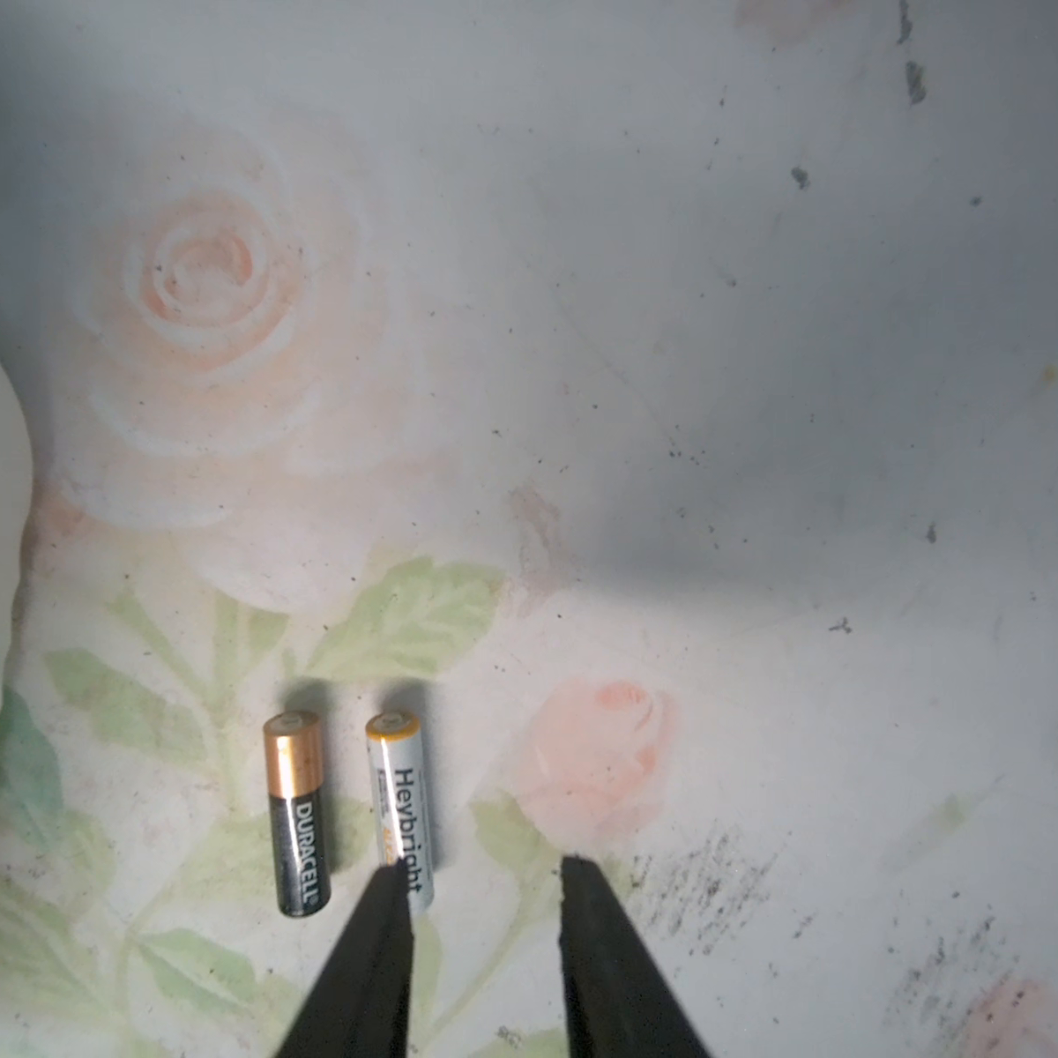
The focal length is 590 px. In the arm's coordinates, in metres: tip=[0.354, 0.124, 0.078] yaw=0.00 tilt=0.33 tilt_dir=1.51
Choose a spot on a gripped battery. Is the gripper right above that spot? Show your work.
Gripped battery: at (395, 729)
Spot straight below the gripper: (464, 708)
Error right in the image ≈ -0.017 m
Error up in the image ≈ -0.001 m
Image right, in the arm's axes = (cos(yaw), sin(yaw)) = (cos(0.00), sin(0.00)) = (1.000, 0.000)
Image up, in the arm's axes = (-sin(yaw), cos(yaw)) = (0.000, 1.000)
Move = error right * image right + error up * image up = -0.017 * (1.000, 0.000) + (-0.001) * (0.000, 1.000) = (-0.017, -0.001) m
Target = tip + move = (0.354, 0.124) + (-0.017, -0.001) = (0.337, 0.123) m
Distance to move = sqrt((-0.017)^2 + (-0.001)^2) = 0.017 m
Lined up (within 0.02 m)? 0.017 < 0.02, so yes
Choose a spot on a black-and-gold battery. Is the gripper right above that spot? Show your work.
Black-and-gold battery: at (295, 729)
Spot straight below the gripper: (464, 708)
Error right in the image ≈ -0.042 m
Error up in the image ≈ -0.001 m
Image right, in the arm's axes = (cos(yaw), sin(yaw)) = (cos(0.00), sin(0.00)) = (1.000, 0.000)
Image up, in the arm's axes = (-sin(yaw), cos(yaw)) = (0.000, 1.000)
Move = error right * image right + error up * image up = -0.042 * (1.000, 0.000) + (-0.001) * (0.000, 1.000) = (-0.042, -0.001) m
Target = tip + move = (0.354, 0.124) + (-0.042, -0.001) = (0.312, 0.123) m
Distance to move = sqrt((-0.042)^2 + (-0.001)^2) = 0.042 m
Lined up (within 0.02 m)? 0.042 >= 0.02, so no
